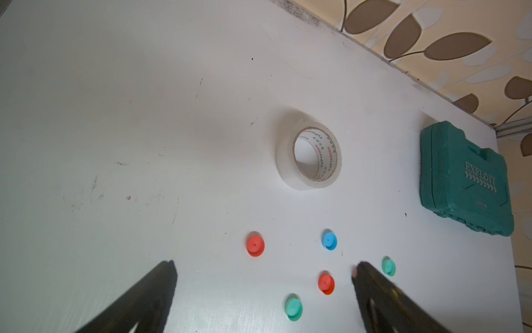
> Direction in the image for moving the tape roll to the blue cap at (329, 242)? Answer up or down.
Down
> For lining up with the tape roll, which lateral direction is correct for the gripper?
Right
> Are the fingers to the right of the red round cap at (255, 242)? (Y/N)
Y
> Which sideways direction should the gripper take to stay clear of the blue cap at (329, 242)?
Left
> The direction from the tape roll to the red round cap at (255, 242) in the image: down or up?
Down
